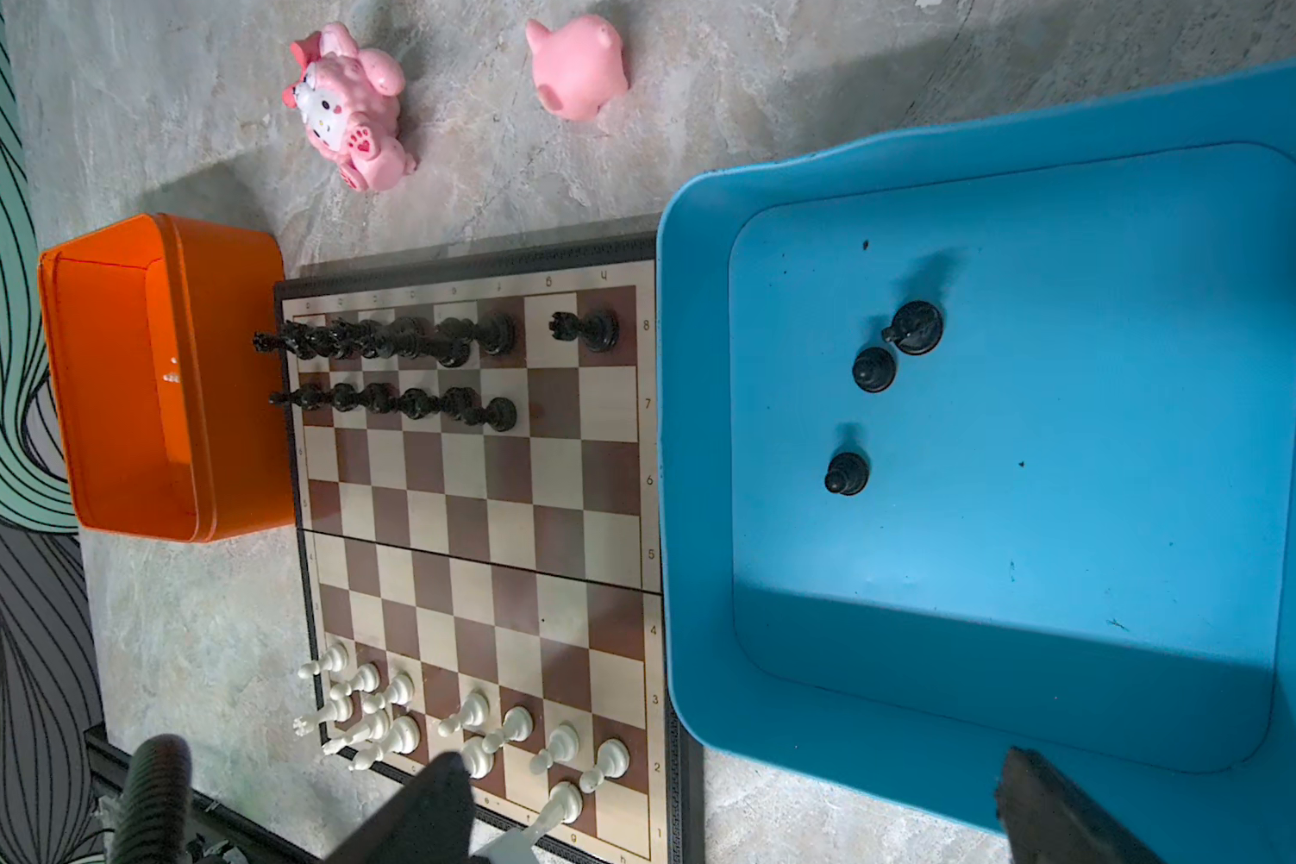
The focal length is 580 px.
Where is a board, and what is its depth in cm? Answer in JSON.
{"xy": [482, 565], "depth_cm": 30.3}
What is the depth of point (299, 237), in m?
0.367
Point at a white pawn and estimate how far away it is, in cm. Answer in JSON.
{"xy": [615, 755], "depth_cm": 27.0}
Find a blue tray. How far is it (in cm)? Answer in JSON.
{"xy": [1103, 576], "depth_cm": 19.4}
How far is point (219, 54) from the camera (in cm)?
38.3
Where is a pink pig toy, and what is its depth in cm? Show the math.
Position in the image: (344, 95)
Opposite edges: (307, 137), (403, 76)
Apparent size = √((403 - 307)² + (137 - 76)²) = 114 px
Real size ≈ 5.7 cm
Distance from the camera = focal length × real size / apparent size = 580 × 5.7 / 114 = 29.0 cm
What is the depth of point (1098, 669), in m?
0.197
